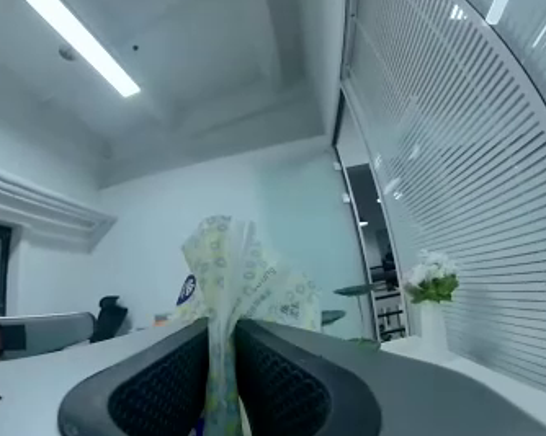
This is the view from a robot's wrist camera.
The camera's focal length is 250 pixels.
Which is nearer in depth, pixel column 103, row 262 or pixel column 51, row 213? pixel column 51, row 213
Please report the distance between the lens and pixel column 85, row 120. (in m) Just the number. 2.60
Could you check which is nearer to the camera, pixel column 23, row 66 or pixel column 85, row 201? pixel column 23, row 66
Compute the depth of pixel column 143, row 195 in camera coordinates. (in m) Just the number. 2.83
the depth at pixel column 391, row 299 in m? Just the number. 2.42
